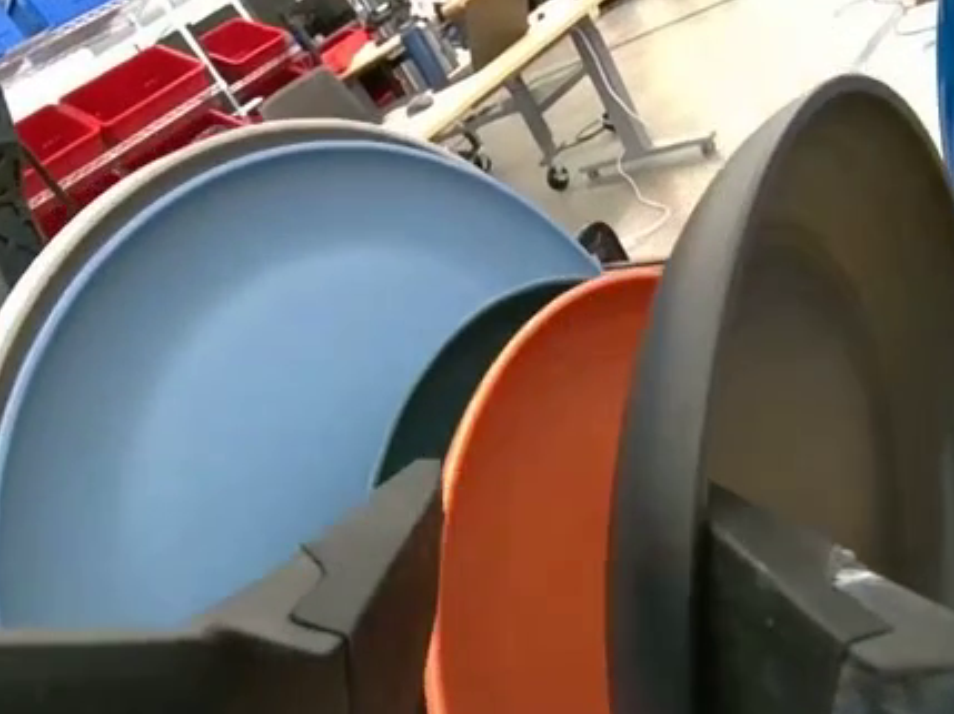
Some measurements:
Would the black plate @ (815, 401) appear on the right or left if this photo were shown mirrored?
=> Left.
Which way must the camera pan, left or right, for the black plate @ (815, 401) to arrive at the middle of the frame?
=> Right.
